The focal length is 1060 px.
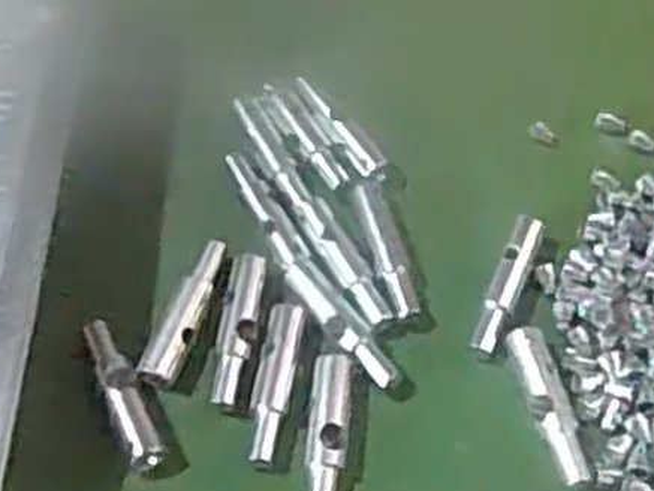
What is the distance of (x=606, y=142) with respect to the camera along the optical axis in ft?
1.229

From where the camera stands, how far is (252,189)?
14.44 inches

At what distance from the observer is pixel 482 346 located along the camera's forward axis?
33.3 centimetres

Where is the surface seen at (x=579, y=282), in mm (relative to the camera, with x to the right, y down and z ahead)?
(83, 12, 344)

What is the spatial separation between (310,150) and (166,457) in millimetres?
115

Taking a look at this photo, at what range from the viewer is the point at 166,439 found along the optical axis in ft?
1.076

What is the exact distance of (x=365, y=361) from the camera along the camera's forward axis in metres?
0.334

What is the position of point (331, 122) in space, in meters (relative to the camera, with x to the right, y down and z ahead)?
(0.002, -0.044, 0.377)

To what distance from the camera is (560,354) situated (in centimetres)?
33.4

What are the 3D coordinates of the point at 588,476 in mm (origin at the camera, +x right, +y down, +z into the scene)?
(77, 68, 309)

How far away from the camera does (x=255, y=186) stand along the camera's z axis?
368 mm

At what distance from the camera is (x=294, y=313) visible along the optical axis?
343 millimetres

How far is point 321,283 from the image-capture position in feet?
1.140
